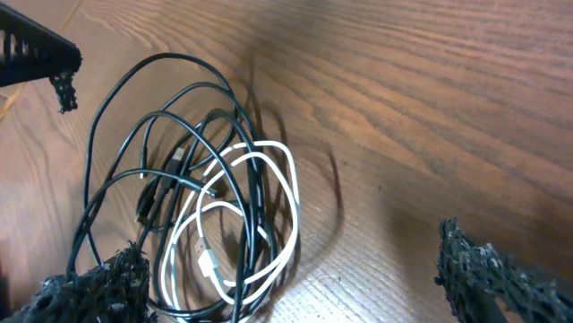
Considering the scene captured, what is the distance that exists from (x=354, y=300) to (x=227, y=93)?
188 millimetres

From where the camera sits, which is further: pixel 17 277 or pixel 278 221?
pixel 17 277

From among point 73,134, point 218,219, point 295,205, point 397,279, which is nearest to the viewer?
point 397,279

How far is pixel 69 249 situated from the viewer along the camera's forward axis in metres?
0.337

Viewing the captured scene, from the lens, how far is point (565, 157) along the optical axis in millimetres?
141

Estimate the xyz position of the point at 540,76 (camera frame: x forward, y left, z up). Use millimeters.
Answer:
(158, -141, 46)

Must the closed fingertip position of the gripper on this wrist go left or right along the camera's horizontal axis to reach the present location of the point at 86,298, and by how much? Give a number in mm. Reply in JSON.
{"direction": "left", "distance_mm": 46}

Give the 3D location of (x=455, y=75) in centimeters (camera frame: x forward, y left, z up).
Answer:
(18.1, -10.8, 5.3)

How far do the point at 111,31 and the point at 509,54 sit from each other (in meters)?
0.576

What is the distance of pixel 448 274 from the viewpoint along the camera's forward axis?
0.088 meters

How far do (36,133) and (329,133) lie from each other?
0.577 metres

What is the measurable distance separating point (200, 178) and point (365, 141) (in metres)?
0.141

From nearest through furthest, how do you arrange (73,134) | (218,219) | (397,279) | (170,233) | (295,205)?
(397,279)
(295,205)
(218,219)
(170,233)
(73,134)

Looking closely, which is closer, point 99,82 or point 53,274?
point 53,274

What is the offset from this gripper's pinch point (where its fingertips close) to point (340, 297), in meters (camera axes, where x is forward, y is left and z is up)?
(0.076, -0.034, -0.046)

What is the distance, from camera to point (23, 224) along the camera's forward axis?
1.387ft

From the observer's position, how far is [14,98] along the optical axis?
66.4 cm

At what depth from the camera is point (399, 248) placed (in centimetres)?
16.4

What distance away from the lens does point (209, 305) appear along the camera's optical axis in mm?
214

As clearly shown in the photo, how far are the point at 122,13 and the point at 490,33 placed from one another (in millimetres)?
562

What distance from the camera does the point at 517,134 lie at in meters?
0.154

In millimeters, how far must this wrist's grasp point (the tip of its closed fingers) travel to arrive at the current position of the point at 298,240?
104

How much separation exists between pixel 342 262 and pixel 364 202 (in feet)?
0.129

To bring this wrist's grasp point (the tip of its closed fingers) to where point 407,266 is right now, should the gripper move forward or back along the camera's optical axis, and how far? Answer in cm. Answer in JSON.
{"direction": "forward", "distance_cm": 6.4}

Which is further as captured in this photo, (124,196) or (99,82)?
(99,82)

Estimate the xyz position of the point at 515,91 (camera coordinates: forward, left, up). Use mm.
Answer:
(161, -130, 39)

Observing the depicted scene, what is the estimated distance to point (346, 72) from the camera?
0.736 ft
